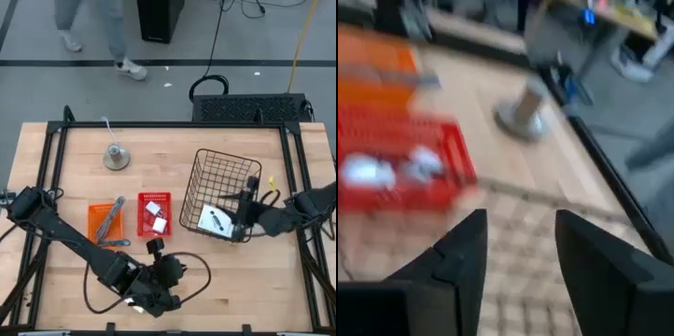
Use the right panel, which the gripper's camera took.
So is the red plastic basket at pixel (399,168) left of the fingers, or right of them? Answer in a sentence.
I'm going with left.

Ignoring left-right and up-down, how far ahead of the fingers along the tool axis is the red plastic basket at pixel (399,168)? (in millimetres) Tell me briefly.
Roughly 224 mm.

